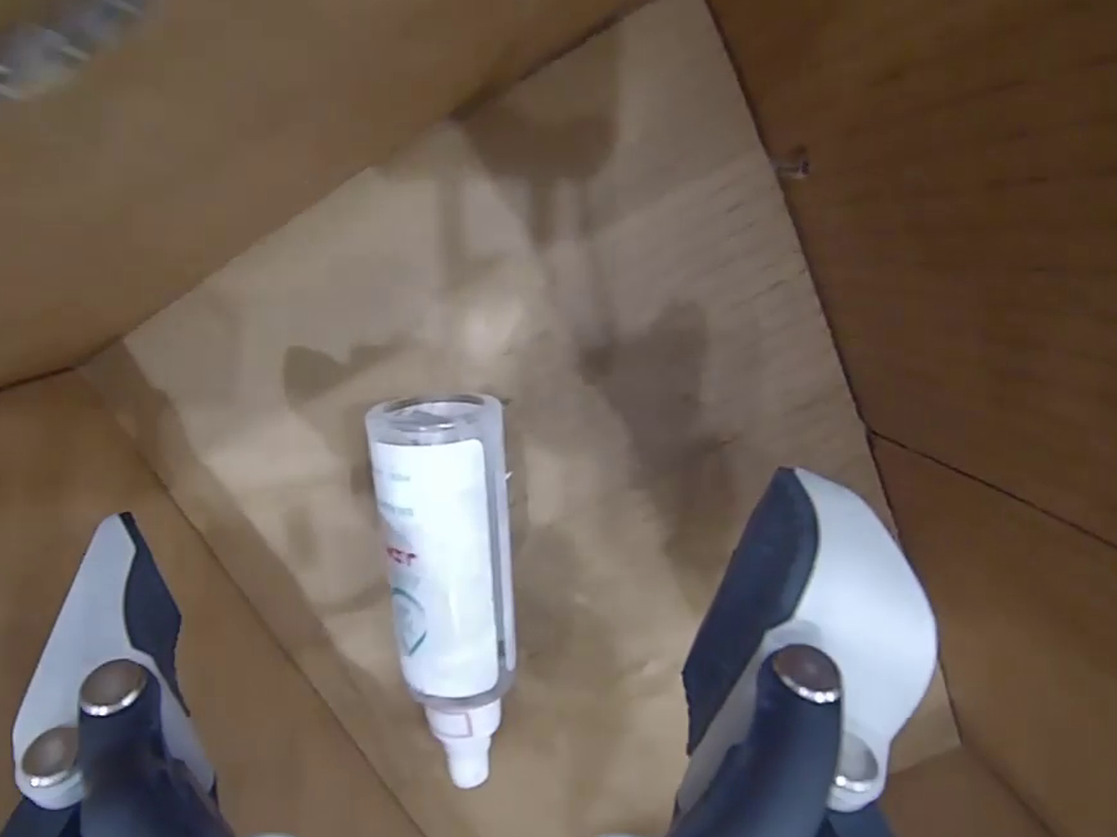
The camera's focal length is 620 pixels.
Does a 53 millimetres opening suffice to grasp the small white spray bottle @ (442, 570) across its width? (Y/N)
Y
